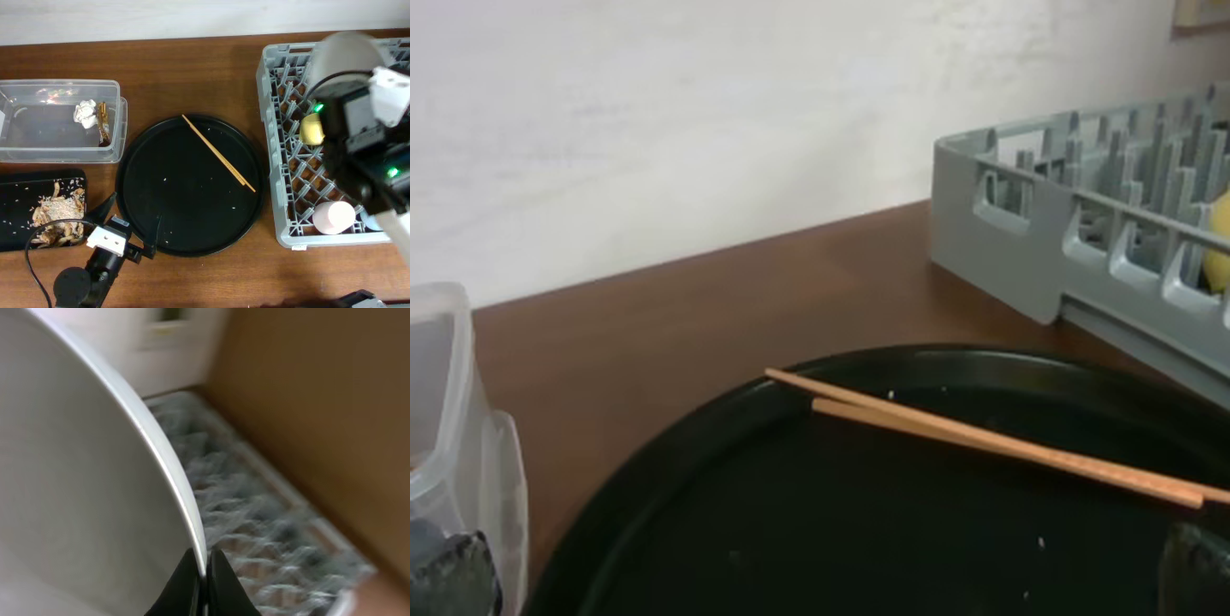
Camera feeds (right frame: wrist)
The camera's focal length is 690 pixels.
**Check whether the chopsticks at x=1022, y=440 lies right of the TCP.**
yes

**From where this photo was taken, how far away is the chopsticks at x=1022, y=440? No need to be exact.**
Maybe 0.38 m.

